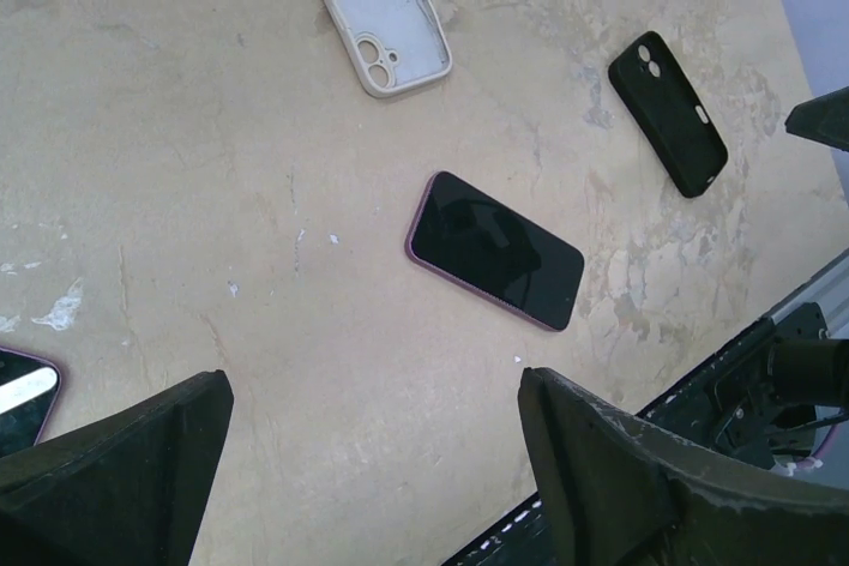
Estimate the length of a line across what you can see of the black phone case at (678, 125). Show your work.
True size: about 15.4 cm
Opposite edges: (628, 46), (713, 181)
Size in pixels = sqrt((713 - 628)^2 + (181 - 46)^2) = 160 px
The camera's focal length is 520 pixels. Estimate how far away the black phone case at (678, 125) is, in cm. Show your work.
Distance from the camera = focal length * true size / size in pixels = 520 * 15.4 / 160 = 50.0 cm
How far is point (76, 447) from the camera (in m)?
0.086
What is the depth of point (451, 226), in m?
0.366
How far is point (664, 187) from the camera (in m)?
0.476
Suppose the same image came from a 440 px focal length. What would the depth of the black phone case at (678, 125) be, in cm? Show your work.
Distance from the camera = focal length * true size / size in pixels = 440 * 15.4 / 160 = 42.4 cm
